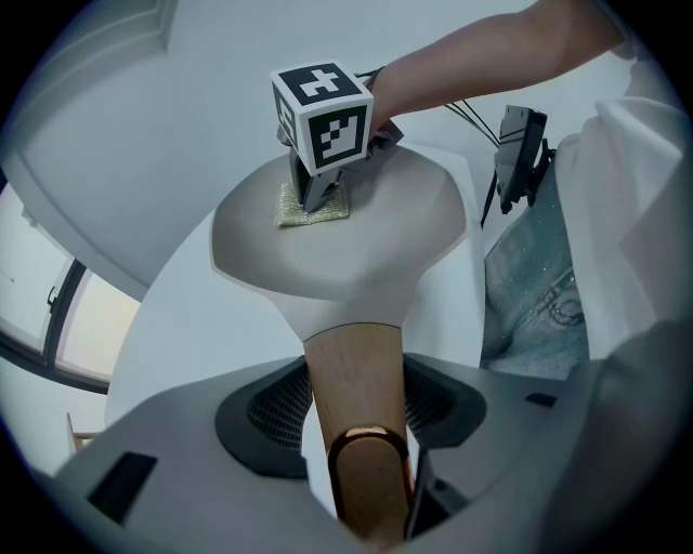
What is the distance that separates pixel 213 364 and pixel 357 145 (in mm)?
336

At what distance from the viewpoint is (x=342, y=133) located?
12.3 cm

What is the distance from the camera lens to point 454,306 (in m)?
0.183

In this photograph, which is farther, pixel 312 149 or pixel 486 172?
pixel 486 172

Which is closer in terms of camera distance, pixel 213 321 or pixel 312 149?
pixel 312 149

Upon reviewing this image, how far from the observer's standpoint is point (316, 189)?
21.6cm

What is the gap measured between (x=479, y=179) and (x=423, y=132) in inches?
10.48

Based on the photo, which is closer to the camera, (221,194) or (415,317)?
(415,317)

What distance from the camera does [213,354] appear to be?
0.616 feet

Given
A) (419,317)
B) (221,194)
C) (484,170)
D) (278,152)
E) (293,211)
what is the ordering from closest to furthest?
1. (419,317)
2. (293,211)
3. (484,170)
4. (278,152)
5. (221,194)

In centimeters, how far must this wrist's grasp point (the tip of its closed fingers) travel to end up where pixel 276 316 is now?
14.5

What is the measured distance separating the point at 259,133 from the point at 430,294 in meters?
1.006

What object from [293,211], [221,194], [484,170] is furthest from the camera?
[221,194]

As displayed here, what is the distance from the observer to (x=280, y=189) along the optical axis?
0.262m

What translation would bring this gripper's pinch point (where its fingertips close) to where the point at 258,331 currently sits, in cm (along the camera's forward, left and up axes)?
(9.1, 13.2, -2.3)

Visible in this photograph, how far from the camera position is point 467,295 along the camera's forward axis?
18.6cm

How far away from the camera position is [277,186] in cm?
25.9

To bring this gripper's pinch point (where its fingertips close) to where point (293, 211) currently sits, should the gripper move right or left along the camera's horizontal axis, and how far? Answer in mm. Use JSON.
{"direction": "left", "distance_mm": 101}

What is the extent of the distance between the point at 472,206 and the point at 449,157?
264mm

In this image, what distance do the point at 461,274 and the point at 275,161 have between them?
13.72 inches

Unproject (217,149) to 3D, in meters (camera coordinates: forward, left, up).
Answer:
(0.716, 0.838, 0.805)

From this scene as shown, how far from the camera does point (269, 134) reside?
0.602 m

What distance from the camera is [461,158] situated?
388 mm

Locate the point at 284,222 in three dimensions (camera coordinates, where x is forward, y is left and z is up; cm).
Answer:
(24.9, 10.5, 8.7)

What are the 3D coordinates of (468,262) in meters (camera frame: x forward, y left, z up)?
(0.209, -0.175, 0.020)

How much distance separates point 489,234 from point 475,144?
45.5 centimetres
